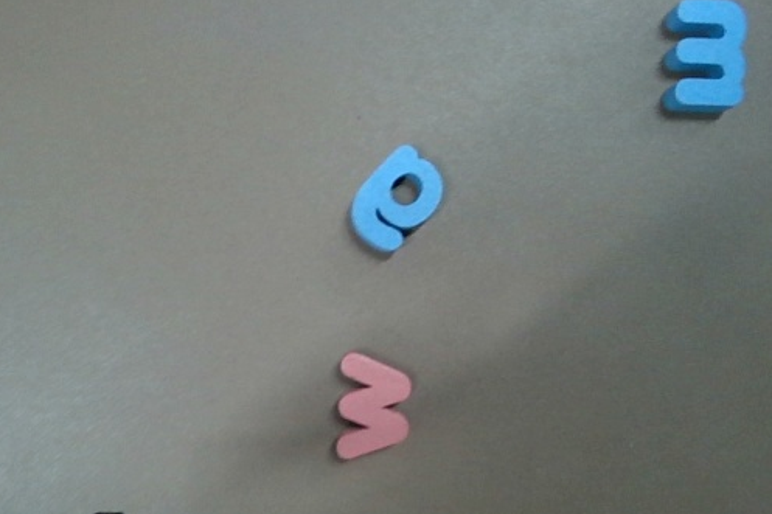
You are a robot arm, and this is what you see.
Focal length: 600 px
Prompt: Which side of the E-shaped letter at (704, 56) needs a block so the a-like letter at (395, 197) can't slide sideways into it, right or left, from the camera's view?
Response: left

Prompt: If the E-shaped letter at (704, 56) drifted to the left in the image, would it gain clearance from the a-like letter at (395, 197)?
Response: no

